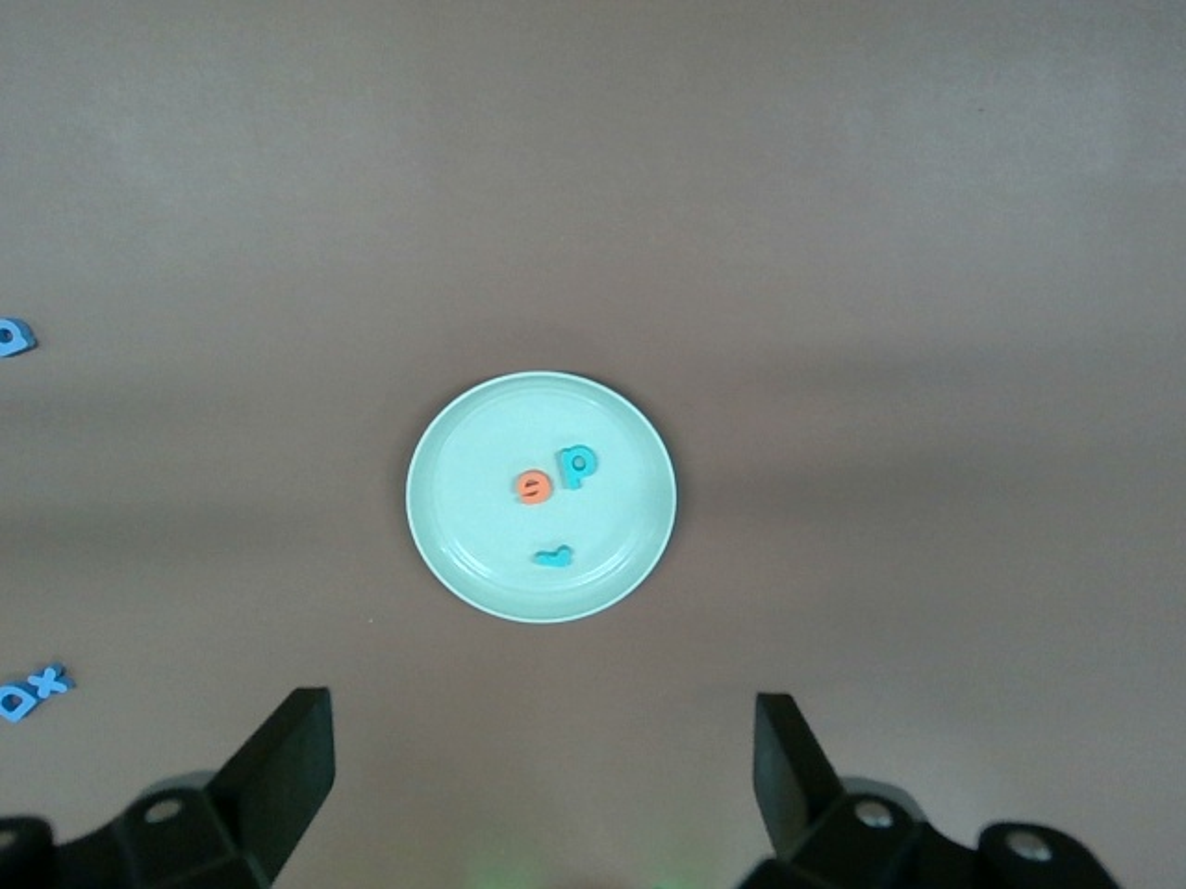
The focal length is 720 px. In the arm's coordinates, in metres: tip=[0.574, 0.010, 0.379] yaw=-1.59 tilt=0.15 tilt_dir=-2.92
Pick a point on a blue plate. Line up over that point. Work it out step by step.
Blue plate: at (542, 480)
Spot straight below the gripper: (558, 396)
Offset right in the image ≈ -0.014 m
Offset up in the image ≈ -0.065 m
Image right, in the arm's axes = (cos(yaw), sin(yaw)) = (cos(-1.59), sin(-1.59)) = (-0.019, -1.000)
Image up, in the arm's axes = (-sin(yaw), cos(yaw)) = (1.000, -0.019)
Move = offset right × image right + offset up × image up = -0.014 × (-0.019, -1.000) + (-0.065) × (1.000, -0.019) = (-0.065, 0.015) m
Target = tip + move = (0.574, 0.010) + (-0.065, 0.015) = (0.509, 0.025) m
Length of the move = √((-0.065)² + 0.015²) = 0.067 m
Lined up before the move (within 0.02 m)? 0.067 ≥ 0.02, so no
